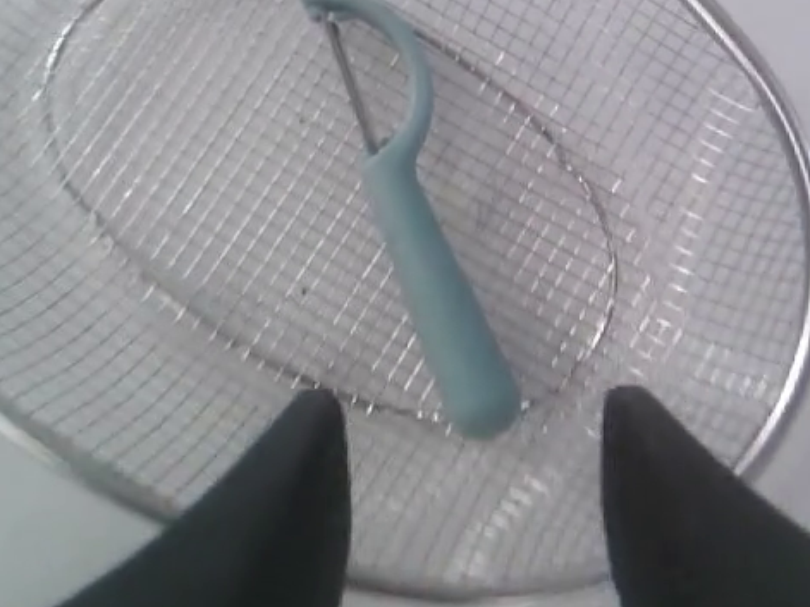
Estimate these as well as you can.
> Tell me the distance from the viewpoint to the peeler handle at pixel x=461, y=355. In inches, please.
Estimated at 10.1 inches.
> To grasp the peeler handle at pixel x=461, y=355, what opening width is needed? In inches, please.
Something like 0.8 inches.
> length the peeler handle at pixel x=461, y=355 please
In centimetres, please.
That's around 9.6 centimetres.
